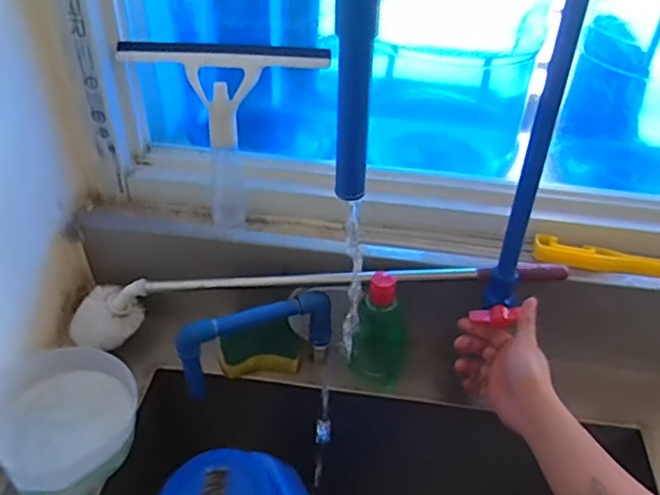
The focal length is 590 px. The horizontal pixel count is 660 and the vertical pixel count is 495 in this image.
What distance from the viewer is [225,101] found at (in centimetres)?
68.6

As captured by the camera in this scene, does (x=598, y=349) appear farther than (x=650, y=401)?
Yes

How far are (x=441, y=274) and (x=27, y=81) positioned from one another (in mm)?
495

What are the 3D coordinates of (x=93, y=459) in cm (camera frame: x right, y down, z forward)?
(-24.8, 22.4, 63.6)

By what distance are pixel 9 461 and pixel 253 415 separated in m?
0.387

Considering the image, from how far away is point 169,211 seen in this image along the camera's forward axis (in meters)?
0.797

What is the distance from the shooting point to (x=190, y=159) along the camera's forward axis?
0.804 metres

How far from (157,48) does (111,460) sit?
464 mm

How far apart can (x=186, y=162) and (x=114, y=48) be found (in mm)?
171

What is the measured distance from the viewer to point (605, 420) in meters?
0.700

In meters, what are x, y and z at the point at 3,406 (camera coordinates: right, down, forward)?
(-0.327, 0.159, 0.608)

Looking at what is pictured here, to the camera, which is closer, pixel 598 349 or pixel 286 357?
pixel 286 357

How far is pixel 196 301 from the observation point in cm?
80.5

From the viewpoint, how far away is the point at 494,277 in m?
0.639

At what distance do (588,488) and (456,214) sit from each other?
14.27 inches

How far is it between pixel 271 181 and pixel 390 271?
191mm

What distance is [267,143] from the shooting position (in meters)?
0.941

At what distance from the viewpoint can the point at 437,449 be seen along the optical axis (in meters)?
0.885

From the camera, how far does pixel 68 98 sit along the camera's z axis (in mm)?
714

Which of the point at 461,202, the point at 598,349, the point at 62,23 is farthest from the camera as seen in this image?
the point at 598,349

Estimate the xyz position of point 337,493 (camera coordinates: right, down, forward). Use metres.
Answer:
(0.013, 0.376, 0.908)

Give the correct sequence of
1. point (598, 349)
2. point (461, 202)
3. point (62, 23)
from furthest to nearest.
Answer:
1. point (598, 349)
2. point (461, 202)
3. point (62, 23)

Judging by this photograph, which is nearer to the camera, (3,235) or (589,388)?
(3,235)
